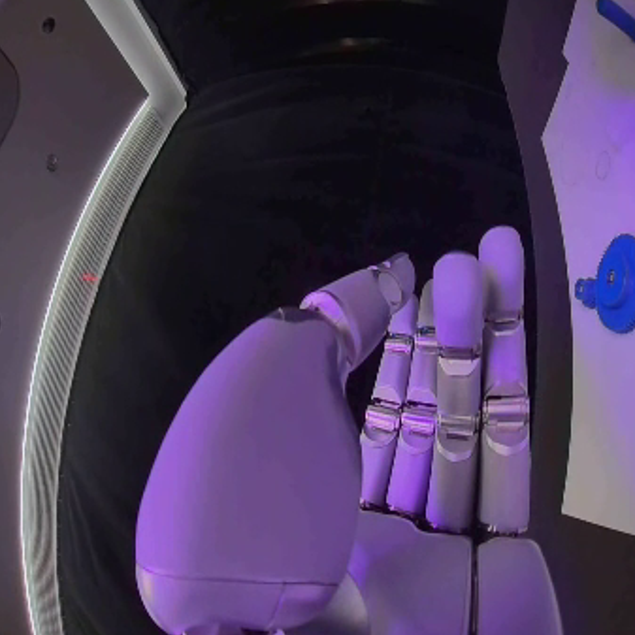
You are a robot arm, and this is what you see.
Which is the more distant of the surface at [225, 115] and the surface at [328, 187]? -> The surface at [225, 115].
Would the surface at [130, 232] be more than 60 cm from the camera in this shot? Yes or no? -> Yes.
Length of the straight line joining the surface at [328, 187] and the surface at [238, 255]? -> 35.7 cm.
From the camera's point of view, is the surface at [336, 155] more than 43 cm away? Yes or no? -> Yes.
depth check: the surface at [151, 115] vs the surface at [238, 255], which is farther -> The surface at [151, 115].
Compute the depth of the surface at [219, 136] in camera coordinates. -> 117.0 cm.
